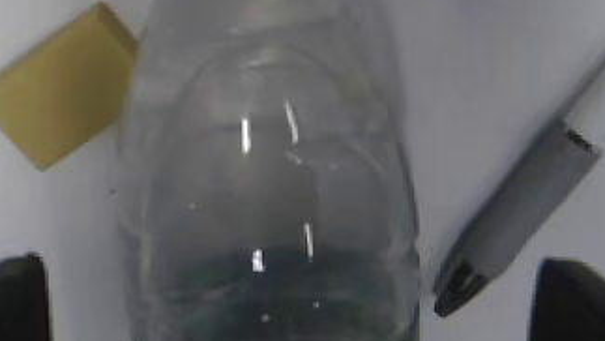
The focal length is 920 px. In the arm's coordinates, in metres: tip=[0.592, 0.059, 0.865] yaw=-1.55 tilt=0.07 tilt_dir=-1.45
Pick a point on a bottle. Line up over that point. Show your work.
Bottle: at (270, 220)
Spot straight below the gripper: (265, 177)
Error right in the image: about 0.001 m
Error up in the image: about -0.005 m
Image right, in the arm's axes = (cos(yaw), sin(yaw)) = (cos(-1.55), sin(-1.55)) = (0.021, -1.000)
Image up, in the arm's axes = (-sin(yaw), cos(yaw)) = (1.000, 0.021)
Move = error right * image right + error up * image up = 0.001 * (0.021, -1.000) + (-0.005) * (1.000, 0.021) = (-0.005, -0.001) m
Target = tip + move = (0.592, 0.059) + (-0.005, -0.001) = (0.587, 0.058) m
Length of the move = sqrt((-0.005)^2 + (-0.001)^2) = 0.005 m
Lined up already (within 0.02 m)? 0.005 < 0.02, so yes
